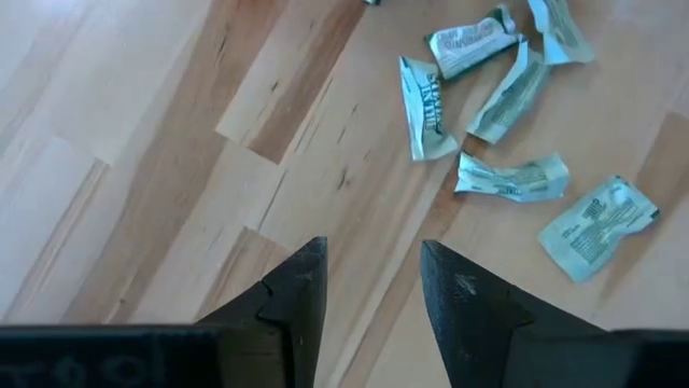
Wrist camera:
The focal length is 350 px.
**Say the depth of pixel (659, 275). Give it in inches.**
About 7.4 inches from the camera.

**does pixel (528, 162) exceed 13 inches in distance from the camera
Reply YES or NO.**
NO.

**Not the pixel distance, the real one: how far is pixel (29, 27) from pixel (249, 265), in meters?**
It's about 0.205 meters.

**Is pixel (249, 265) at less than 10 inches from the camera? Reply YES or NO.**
YES.

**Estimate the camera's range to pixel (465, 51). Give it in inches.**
I'd say 7.8 inches.

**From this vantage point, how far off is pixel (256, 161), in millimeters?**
Pixel (256, 161) sits about 204 millimeters away.

